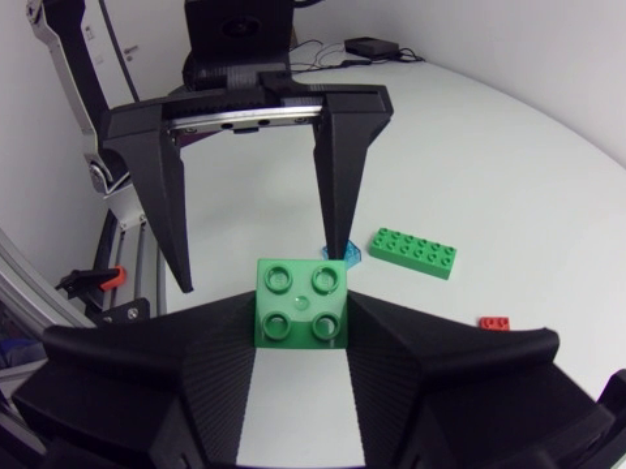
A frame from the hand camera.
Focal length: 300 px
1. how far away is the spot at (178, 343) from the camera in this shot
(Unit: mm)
Approximately 45 mm
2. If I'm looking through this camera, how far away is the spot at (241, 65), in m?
Approximately 0.123 m
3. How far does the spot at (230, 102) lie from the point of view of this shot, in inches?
Approximately 5.2 in
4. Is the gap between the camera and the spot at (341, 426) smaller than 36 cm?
Yes
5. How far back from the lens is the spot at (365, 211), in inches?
Approximately 15.5 in
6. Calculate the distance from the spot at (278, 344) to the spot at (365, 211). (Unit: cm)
Approximately 32.1 cm
